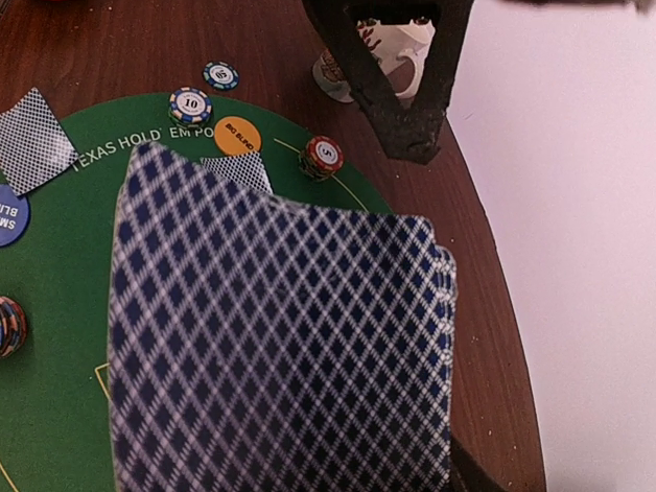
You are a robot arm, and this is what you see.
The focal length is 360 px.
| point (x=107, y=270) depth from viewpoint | 22.1 centimetres. |
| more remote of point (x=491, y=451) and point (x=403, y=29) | Point (x=491, y=451). |
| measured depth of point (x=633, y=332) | 38.1 centimetres. |
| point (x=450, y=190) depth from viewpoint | 52.8 centimetres. |
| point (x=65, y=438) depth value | 16.5 centimetres. |
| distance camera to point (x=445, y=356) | 6.6 centimetres. |
